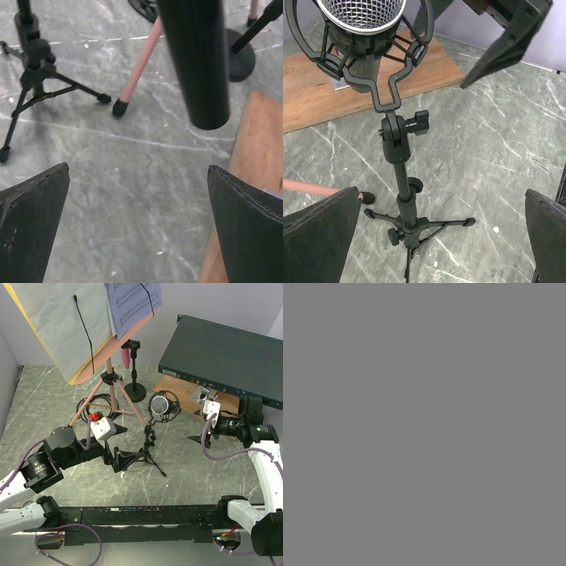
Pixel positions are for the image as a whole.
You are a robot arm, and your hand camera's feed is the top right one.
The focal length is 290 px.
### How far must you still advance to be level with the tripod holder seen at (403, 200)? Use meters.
Still 0.070 m.

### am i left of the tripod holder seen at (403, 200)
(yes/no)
No

